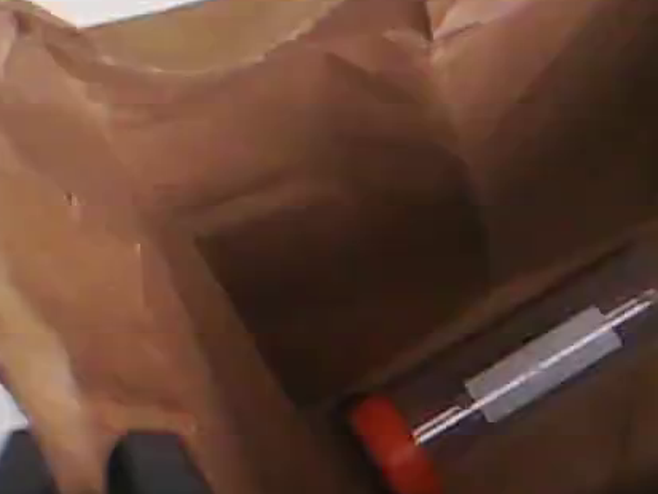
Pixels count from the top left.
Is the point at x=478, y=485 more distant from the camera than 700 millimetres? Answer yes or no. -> No.
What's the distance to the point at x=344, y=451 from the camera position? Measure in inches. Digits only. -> 15.7
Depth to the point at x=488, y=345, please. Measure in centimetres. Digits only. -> 40.2
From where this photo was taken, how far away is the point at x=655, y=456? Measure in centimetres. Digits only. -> 39.8
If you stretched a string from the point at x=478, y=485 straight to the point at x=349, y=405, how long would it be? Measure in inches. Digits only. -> 1.6
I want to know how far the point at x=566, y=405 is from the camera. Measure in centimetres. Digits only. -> 40.4
